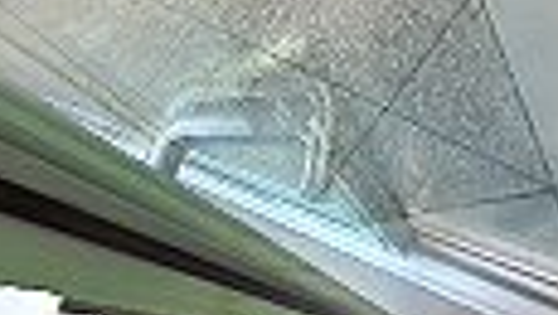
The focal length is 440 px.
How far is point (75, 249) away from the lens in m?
0.161

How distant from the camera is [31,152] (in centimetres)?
14.1

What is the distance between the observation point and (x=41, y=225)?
0.477 ft

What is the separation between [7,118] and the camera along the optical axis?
0.135m
